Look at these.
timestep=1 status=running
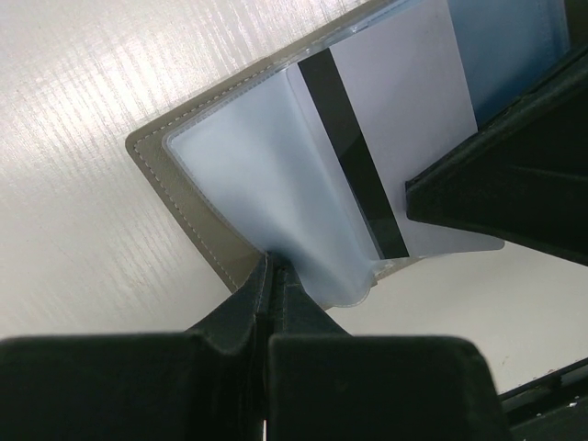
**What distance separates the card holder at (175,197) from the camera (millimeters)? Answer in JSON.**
{"result_mm": 138}

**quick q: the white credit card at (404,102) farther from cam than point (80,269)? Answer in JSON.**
{"result": false}

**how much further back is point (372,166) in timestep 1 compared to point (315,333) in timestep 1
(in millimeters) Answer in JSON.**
{"result_mm": 60}

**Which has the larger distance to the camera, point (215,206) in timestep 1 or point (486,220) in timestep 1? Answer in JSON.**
{"result": "point (215,206) in timestep 1"}

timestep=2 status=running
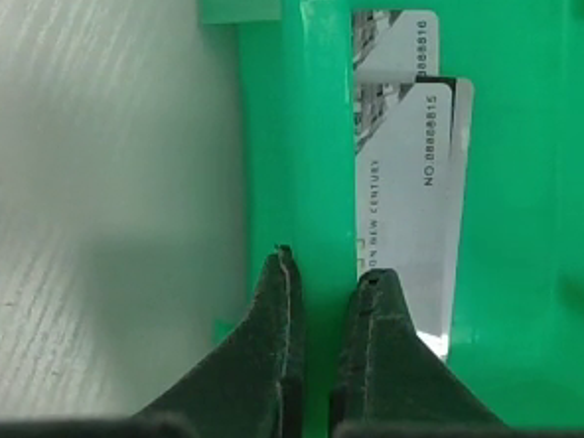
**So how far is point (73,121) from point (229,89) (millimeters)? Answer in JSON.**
{"result_mm": 39}

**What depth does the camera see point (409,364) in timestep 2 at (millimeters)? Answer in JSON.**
{"result_mm": 94}

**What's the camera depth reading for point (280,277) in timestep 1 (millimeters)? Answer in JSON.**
{"result_mm": 120}

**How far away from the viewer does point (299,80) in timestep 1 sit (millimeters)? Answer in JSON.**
{"result_mm": 126}

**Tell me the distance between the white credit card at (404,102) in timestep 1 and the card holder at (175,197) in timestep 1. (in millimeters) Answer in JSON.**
{"result_mm": 91}

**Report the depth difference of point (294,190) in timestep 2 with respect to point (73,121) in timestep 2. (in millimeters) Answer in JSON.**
{"result_mm": -52}

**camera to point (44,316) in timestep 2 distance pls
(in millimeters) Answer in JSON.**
{"result_mm": 188}

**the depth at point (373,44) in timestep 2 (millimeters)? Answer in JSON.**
{"result_mm": 204}

